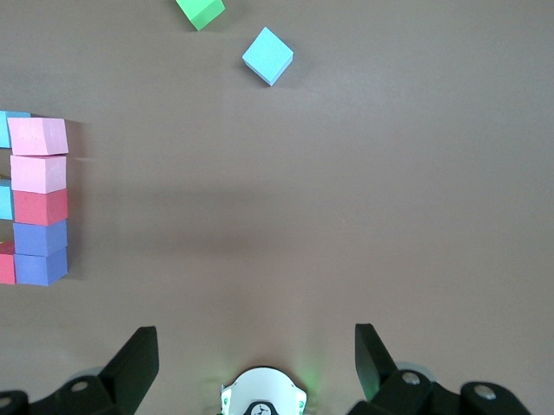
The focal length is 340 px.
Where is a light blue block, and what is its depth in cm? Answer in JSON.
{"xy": [268, 56], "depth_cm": 53.7}
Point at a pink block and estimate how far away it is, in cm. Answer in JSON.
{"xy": [35, 136], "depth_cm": 56.5}
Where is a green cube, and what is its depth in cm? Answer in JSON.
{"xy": [202, 17], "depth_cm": 54.4}
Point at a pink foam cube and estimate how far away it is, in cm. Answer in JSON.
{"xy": [6, 246], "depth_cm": 64.0}
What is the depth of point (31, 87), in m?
0.607
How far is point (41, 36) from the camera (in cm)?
58.7
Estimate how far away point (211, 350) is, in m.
0.724
